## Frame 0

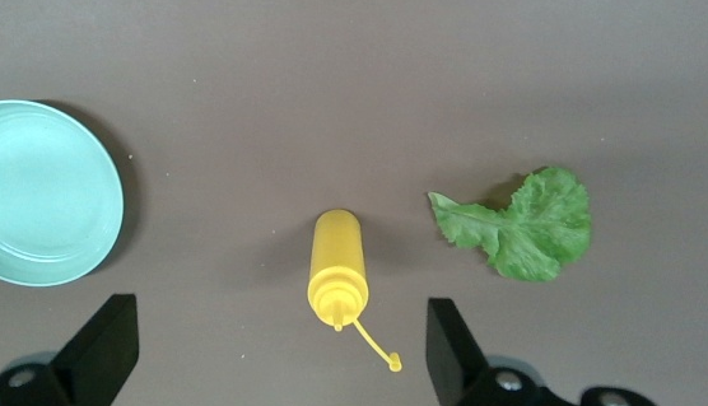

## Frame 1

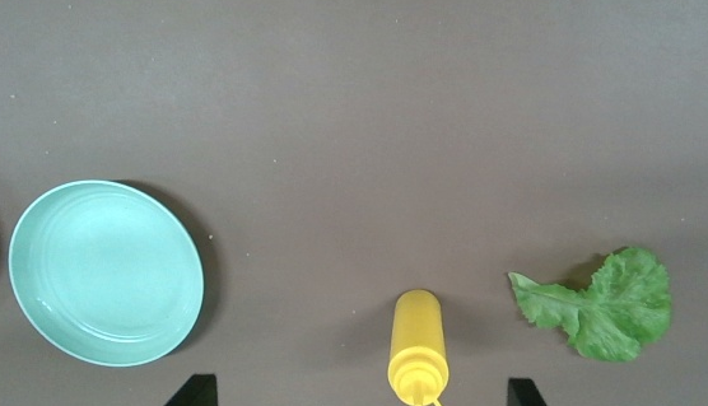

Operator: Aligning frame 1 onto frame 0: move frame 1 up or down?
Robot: up
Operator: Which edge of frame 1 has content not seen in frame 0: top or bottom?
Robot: top
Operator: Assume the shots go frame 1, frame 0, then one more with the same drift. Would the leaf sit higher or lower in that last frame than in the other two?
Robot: higher
